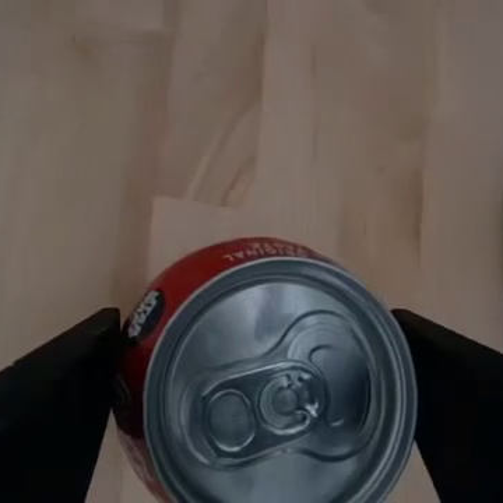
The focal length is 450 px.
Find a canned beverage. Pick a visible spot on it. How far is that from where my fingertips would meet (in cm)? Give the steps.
Where the fingertips would meet: at (254, 334), depth ≈ 11.0 cm
Canned beverage: at (263, 411), depth ≈ 8.6 cm
Ahead = object depth - fingertip depth = 8.6 - 11.0 = -2.4 cm
Right of the fingertips ≈ 0.0 cm
Down from the fingertips ≈ 1.1 cm
Straight-line distance = √(ahead² + right² + down²) = √((-2.4)² + 0.0² + 1.1²) = 2.6 cm
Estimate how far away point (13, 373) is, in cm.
7.1
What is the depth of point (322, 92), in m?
0.23
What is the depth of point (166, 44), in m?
0.21
